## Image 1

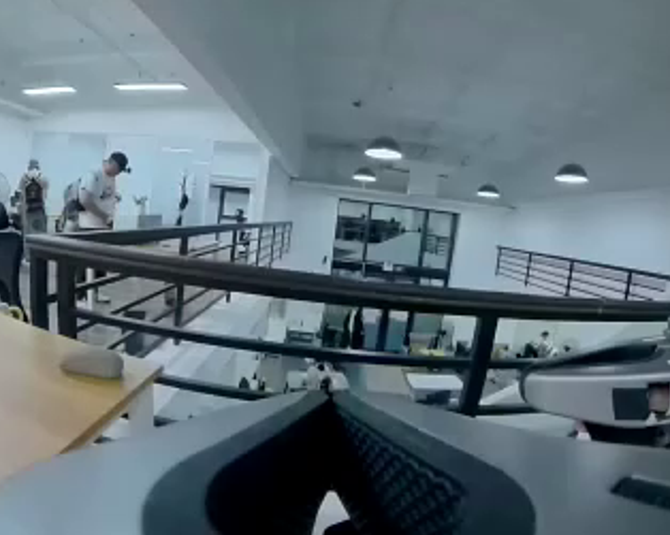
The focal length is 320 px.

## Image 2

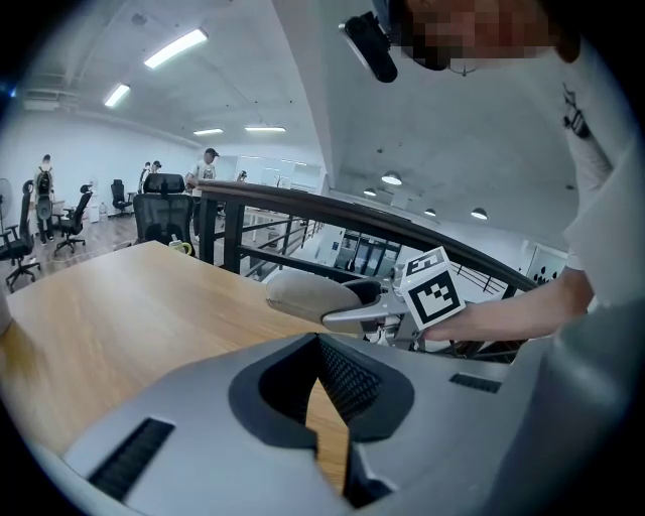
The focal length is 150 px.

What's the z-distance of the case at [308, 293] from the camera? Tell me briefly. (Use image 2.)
0.21 m.
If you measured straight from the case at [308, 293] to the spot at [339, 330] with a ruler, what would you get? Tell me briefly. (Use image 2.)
It's about 0.07 m.
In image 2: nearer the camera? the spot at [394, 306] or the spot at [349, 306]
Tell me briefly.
The spot at [394, 306] is the nearer one.
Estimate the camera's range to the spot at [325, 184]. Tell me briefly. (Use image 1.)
Roughly 7.39 m from the viewpoint.
